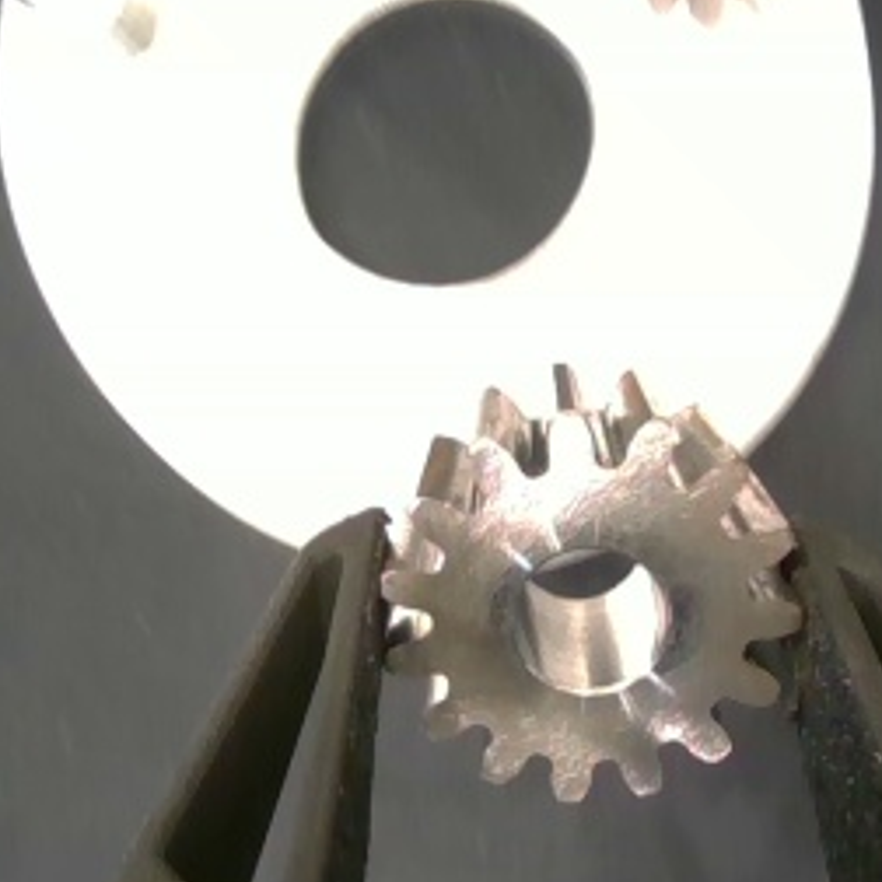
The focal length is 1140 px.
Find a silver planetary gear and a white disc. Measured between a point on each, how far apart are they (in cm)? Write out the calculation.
Silver planetary gear: pixel (589, 624), depth ≈ 12.0 cm
White disc: pixel (173, 274), depth ≈ 18.4 cm
Difference in the image plane ≈ 8.3 cm
Depth difference = 18.4 - 12.0 = 6.4 cm
Total distance = √(difference in the image plane² + depth difference²) = √(8.3² + 6.4²) = 10.5 cm
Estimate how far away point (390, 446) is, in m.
0.190
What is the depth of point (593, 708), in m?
0.115
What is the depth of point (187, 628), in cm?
20.1
